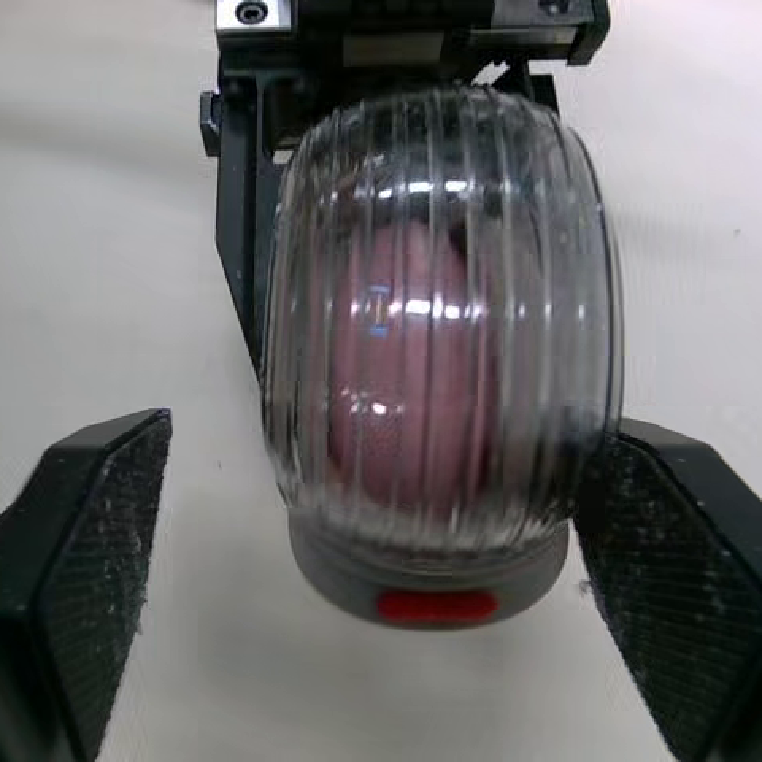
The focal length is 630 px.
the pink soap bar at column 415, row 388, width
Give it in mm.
20 millimeters
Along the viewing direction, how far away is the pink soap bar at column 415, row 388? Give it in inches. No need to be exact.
3 inches
